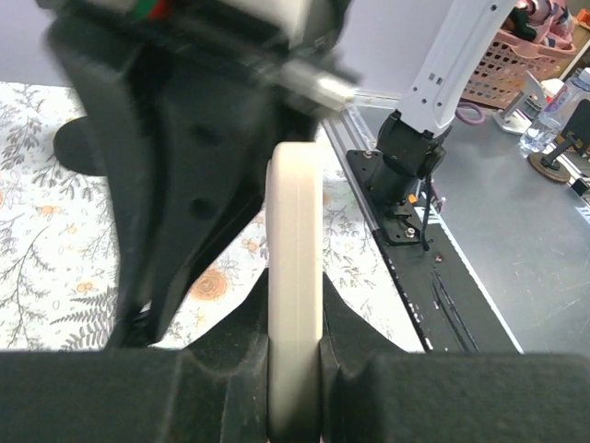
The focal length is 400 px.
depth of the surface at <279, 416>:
3.2 inches.
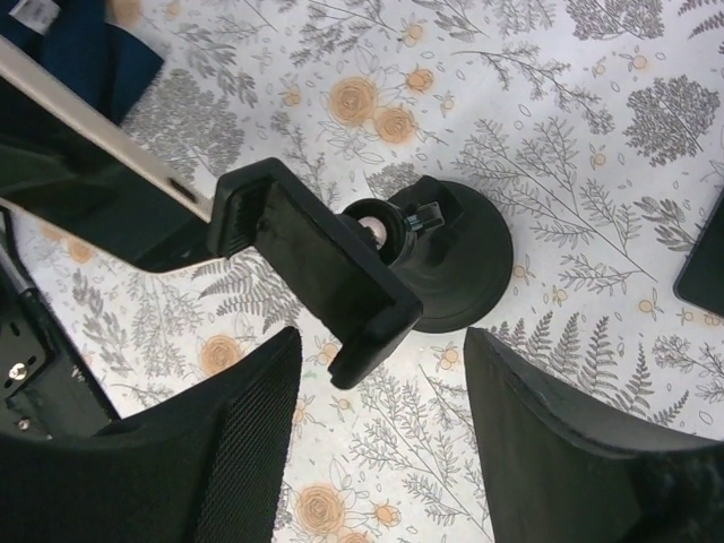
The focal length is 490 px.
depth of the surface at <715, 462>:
1.5 inches.
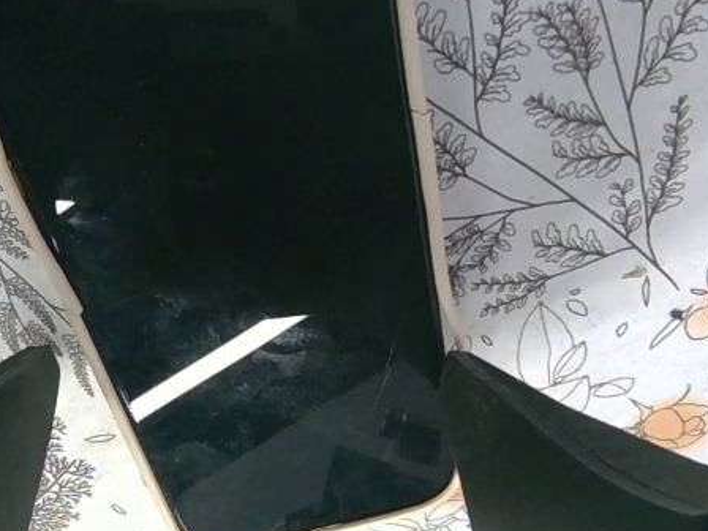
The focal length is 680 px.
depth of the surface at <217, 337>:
5.5 inches.
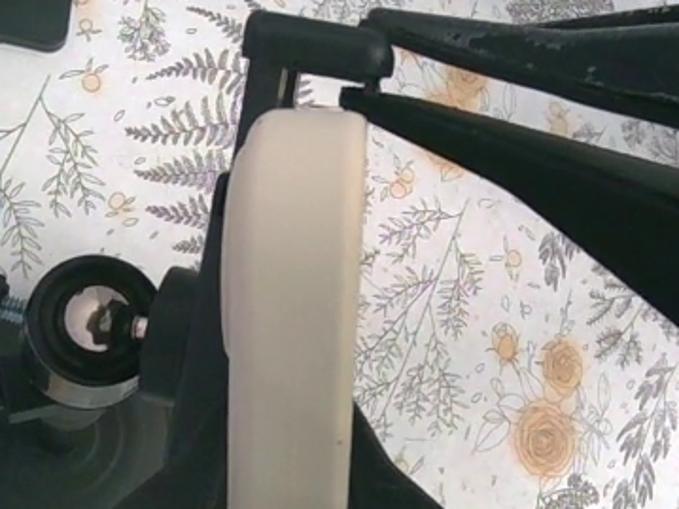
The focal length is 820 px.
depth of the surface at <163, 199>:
14.6 inches.
